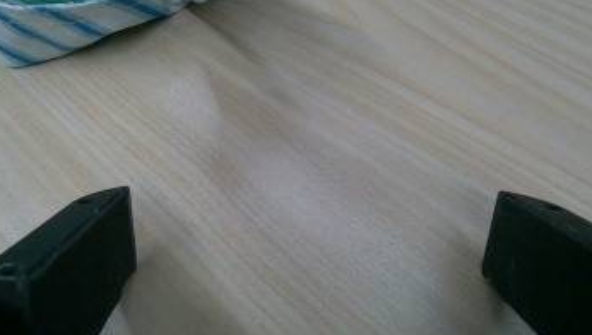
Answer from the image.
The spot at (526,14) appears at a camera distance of 15.0 cm.
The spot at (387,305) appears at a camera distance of 9.6 cm.
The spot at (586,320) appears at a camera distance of 6.4 cm.
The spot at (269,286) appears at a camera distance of 9.6 cm.
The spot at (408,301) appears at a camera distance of 9.7 cm.
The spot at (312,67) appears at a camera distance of 13.2 cm.
